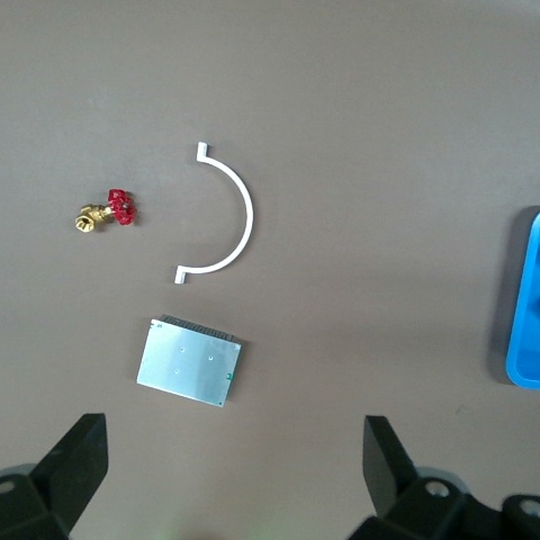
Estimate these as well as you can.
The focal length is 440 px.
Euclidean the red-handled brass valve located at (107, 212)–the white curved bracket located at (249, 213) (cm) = 19.4
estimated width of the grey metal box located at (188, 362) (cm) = 13.2
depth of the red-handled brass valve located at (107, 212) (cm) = 59.6
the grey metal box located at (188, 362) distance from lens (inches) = 24.2
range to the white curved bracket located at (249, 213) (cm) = 60.8
